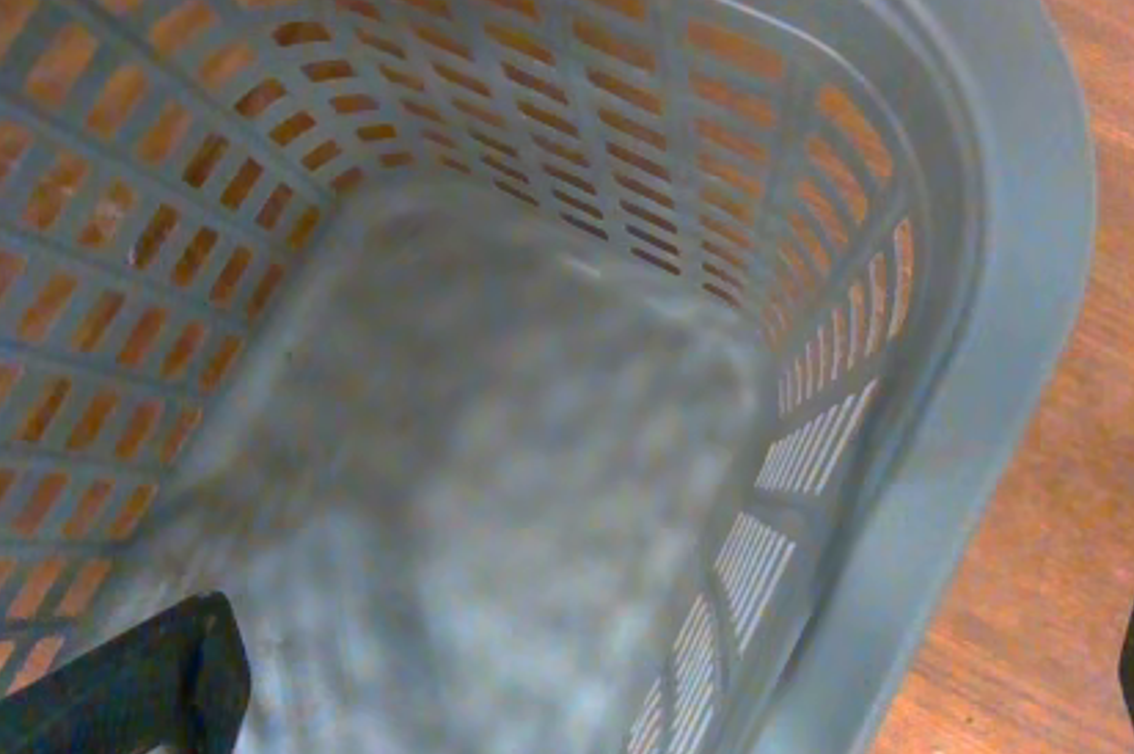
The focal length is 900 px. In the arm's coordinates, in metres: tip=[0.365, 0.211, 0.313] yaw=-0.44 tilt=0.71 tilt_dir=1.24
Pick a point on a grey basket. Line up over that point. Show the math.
Grey basket: pixel (172, 28)
Where the gripper would land: (750, 569)
Error right in the picture ≈ -0.192 m
Error up in the picture ≈ 0.178 m
Picture right, in the arm's axes = (cos(yaw), sin(yaw)) = (cos(-0.44), sin(-0.44)) = (0.905, -0.426)
Picture up, in the arm's axes = (-sin(yaw), cos(yaw)) = (0.426, 0.905)
Move = error right * picture right + error up * picture up = -0.192 * (0.905, -0.426) + 0.178 * (0.426, 0.905) = (-0.098, 0.243) m
Target = tip + move = (0.365, 0.211) + (-0.098, 0.243) = (0.267, 0.454) m
Distance to move = sqrt((-0.098)^2 + 0.243^2) = 0.262 m
Lined up to begin with (within 0.02 m)? 0.262 >= 0.02, so no
